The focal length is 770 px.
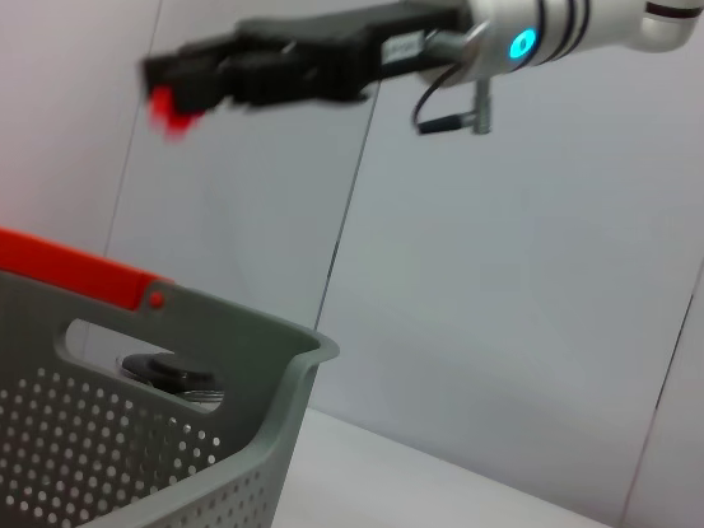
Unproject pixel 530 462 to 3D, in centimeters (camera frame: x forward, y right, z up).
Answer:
(86.0, 19.7, -22.1)

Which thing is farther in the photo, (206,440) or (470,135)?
(470,135)

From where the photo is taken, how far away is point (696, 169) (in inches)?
31.56

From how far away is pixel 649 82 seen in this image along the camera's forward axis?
0.81 metres

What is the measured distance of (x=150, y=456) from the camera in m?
0.43

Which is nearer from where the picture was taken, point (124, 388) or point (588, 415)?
point (124, 388)

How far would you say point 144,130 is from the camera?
1.884ft

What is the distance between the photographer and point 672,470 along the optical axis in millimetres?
819

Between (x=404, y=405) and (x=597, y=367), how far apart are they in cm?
22.0

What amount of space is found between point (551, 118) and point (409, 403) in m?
0.36

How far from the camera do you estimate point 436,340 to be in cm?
88.6

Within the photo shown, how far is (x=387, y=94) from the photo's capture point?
0.89 meters

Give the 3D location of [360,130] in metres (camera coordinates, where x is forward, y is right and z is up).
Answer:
(0.895, 0.010, 0.154)

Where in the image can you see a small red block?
(175, 121)

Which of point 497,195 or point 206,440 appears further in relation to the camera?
point 497,195

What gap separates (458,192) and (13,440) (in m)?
0.55

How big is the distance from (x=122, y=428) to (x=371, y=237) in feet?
1.64

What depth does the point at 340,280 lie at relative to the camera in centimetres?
91.7
